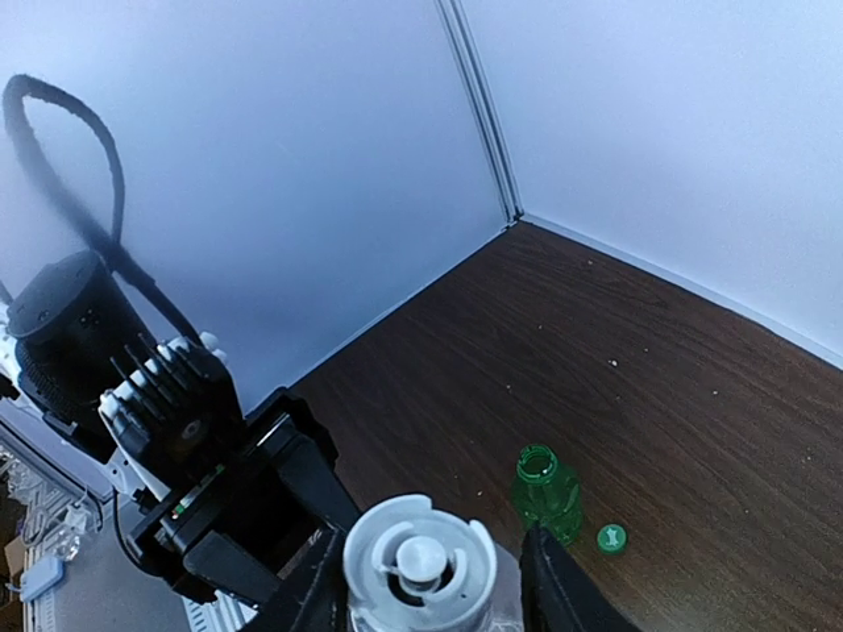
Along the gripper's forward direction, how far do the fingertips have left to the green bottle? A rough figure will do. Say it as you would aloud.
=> Eighteen centimetres.
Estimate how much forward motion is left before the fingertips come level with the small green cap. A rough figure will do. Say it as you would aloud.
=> Twenty centimetres.
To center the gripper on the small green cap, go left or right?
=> Right.
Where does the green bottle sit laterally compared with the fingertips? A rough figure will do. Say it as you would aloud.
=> Right: nine centimetres.
